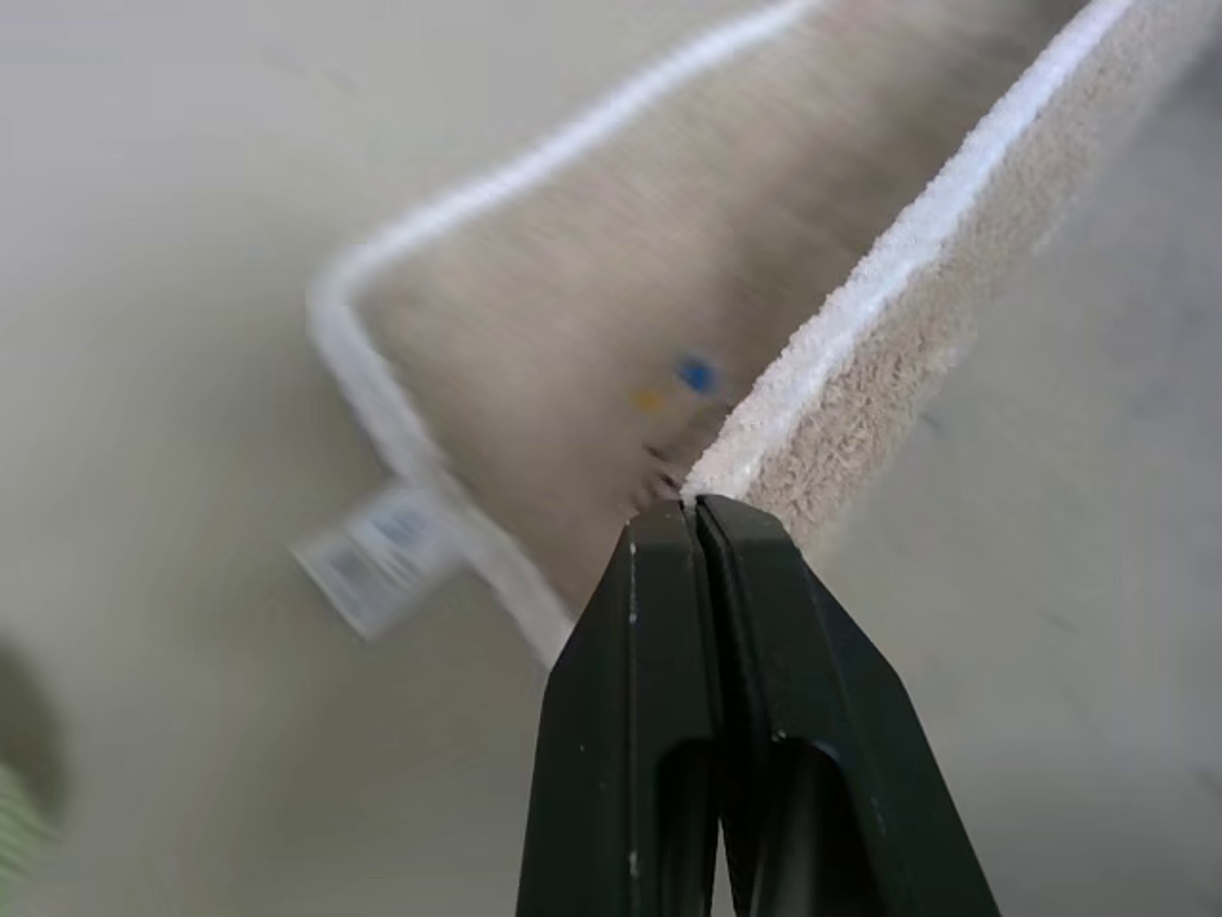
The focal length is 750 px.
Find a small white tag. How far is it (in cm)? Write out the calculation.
Pixel: (392, 553)
Edge pixels: (328, 598), (446, 520)
Apparent span = sqrt((446 - 328)^2 + (598 - 520)^2) = 141 px
Physical span: about 3.2 cm
Depth = focal length * physical span / apparent span = 750 * 3.2 / 141 = 17.0 cm
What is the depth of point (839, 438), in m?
0.12
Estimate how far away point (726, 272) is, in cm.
22.0
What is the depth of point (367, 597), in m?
0.17
